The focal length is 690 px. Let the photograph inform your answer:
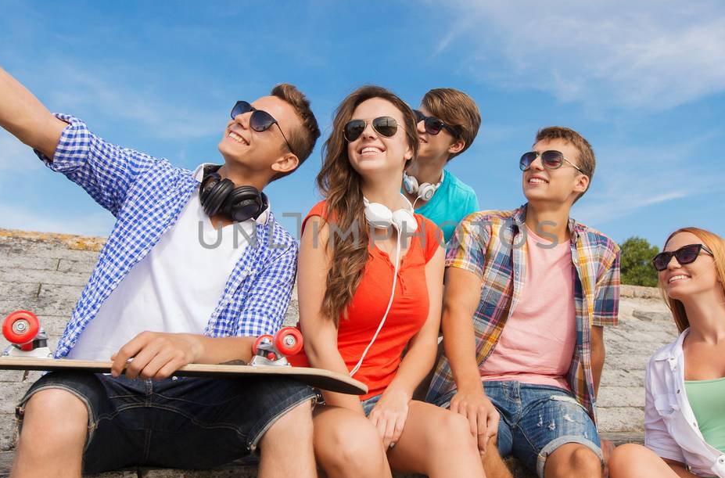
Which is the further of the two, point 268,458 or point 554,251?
point 554,251

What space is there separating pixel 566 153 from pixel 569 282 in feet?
1.96

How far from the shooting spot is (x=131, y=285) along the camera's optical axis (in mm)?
2379

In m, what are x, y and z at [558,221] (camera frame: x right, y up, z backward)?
(0.91, 0.08, -3.19)

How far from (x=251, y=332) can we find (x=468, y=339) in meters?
0.90

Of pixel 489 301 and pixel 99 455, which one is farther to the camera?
pixel 489 301

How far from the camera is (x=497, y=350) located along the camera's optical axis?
301 cm

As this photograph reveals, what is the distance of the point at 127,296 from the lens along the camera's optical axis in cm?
236

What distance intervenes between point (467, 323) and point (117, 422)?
1.40m

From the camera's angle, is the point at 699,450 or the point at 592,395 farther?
the point at 592,395

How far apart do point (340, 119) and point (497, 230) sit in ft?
2.93

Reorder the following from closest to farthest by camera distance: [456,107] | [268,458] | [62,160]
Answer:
1. [268,458]
2. [62,160]
3. [456,107]

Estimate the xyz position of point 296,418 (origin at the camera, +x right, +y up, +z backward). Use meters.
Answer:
(-0.19, -0.51, -1.98)

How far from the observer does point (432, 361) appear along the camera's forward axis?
8.39 feet

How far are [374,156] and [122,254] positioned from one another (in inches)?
39.8

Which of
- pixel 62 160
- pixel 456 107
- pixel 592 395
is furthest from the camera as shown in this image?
pixel 456 107

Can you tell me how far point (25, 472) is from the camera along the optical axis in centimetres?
173

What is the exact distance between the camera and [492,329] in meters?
3.04

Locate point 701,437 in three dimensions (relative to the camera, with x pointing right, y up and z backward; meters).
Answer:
(1.22, -0.71, -2.45)

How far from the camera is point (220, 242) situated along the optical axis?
247 centimetres

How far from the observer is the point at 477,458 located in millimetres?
2131

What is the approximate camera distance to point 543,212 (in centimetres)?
321

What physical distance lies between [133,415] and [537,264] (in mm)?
1866
